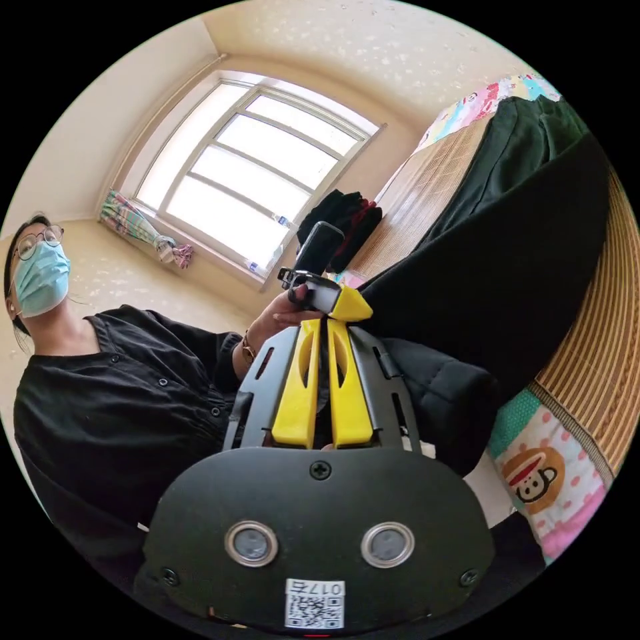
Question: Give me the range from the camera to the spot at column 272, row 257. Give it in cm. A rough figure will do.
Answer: 156

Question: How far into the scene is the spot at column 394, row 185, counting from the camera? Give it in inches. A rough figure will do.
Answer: 29

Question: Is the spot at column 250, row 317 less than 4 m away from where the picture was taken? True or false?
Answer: True

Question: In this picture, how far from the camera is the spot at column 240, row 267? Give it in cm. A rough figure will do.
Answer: 152

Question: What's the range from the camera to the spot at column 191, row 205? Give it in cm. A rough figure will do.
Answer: 130

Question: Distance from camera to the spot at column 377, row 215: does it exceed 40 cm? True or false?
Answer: True

